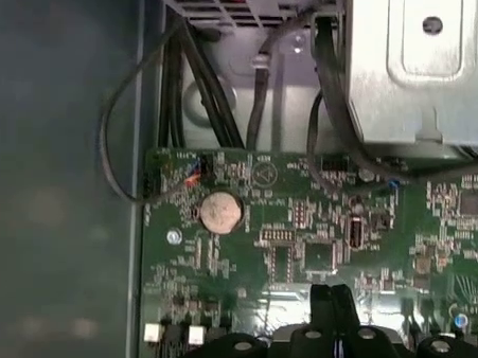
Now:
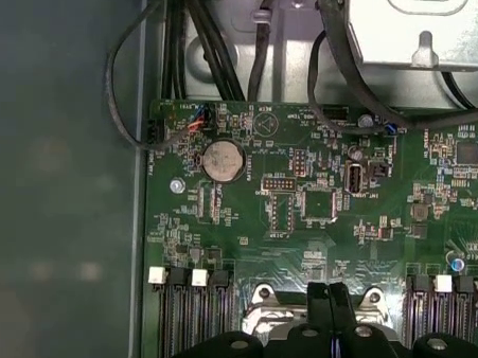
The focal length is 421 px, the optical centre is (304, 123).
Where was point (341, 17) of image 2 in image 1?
[341, 90]
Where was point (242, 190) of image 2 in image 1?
[240, 241]
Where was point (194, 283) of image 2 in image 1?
[191, 340]
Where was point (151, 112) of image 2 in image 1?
[146, 163]
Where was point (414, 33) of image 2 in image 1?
[418, 109]
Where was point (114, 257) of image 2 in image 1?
[109, 316]
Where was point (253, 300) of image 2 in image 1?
hidden
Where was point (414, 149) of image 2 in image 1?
[417, 201]
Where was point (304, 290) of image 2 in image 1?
hidden
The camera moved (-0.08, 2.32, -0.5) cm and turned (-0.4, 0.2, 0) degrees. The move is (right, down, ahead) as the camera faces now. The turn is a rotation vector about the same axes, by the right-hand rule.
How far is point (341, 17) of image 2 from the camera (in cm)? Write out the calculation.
In image 1: (341, 90)
Lens distortion: small
Corrected for the turn = (341, 90) rotated by (0.4, -0.2, 0) degrees = (340, 87)
Shift in y = 87 - 17 = 70 px
Pixels from centre = 87 - 123 = -36 px
Depth = (focal length * move down - pixels from centre * move ahead) / shift = (421 * 2.32 - (-36) * (-0.5)) / 70 = (976.72 - 18) / 70 = 958.72 / 70 = 13.7 cm
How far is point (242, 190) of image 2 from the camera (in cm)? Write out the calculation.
In image 1: (240, 241)
Lens distortion: small
Corrected for the turn = (240, 241) rotated by (0.4, -0.2, 0) degrees = (239, 238)
Shift in y = 238 - 190 = 48 px
Pixels from centre = 238 - 123 = 115 px
Depth = (focal length * move down - pixels from centre * move ahead) / shift = (421 * 2.32 - 115 * (-0.5)) / 48 = (976.72 - (-57.5)) / 48 = 1034.22 / 48 = 21.5 cm
